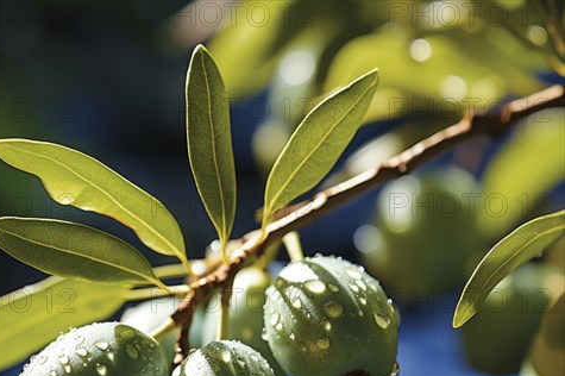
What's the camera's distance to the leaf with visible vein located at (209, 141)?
21.6 centimeters.
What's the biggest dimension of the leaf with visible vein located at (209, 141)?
3.1 centimeters.
